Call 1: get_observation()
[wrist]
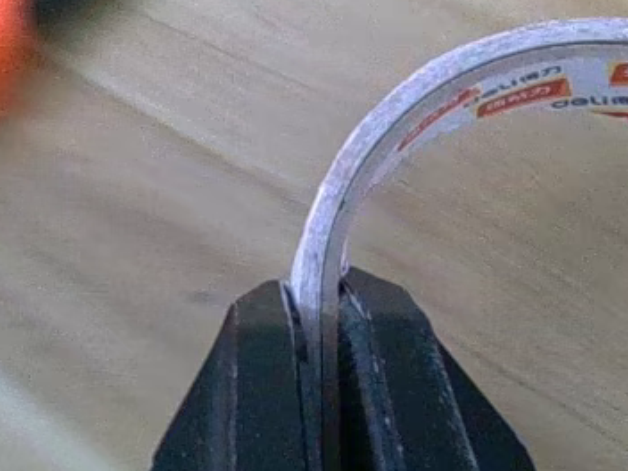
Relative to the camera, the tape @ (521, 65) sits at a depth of 0.096 m.
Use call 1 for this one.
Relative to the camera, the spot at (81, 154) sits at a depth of 0.141 m.
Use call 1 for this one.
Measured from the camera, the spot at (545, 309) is 0.126 m away.
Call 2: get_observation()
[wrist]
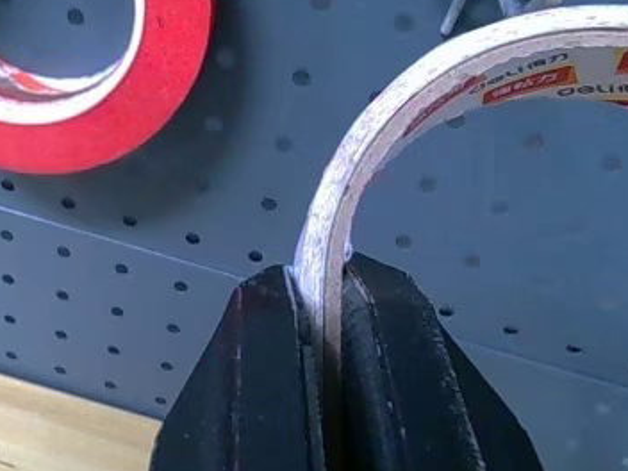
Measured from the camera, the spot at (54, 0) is 0.212 m away.
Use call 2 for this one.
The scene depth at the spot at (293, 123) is 0.236 m.
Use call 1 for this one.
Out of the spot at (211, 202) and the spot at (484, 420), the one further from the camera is the spot at (211, 202).
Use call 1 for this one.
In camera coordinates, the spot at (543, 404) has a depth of 0.123 m.
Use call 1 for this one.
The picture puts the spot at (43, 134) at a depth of 0.142 m.
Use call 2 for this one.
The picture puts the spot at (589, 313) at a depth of 0.276 m.
